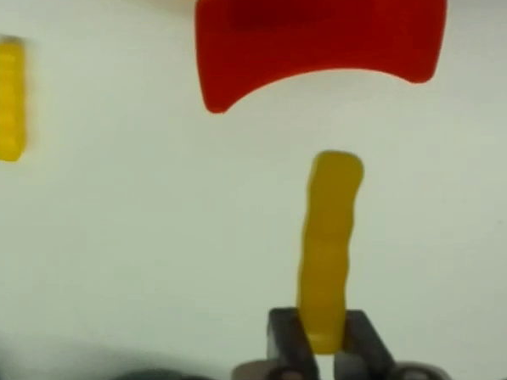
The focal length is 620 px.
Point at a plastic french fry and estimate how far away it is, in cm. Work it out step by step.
Location: (329, 240)
Edges: (301, 249), (348, 255)
Size in the image = √((348 − 301)² + (255 − 249)²) = 47 px
Real size ≈ 1.2 cm
Depth = focal length × real size / size in the image = 620 × 1.2 / 47 = 15.8 cm
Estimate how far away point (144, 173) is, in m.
0.30
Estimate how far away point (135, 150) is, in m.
0.29
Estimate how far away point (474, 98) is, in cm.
27.0
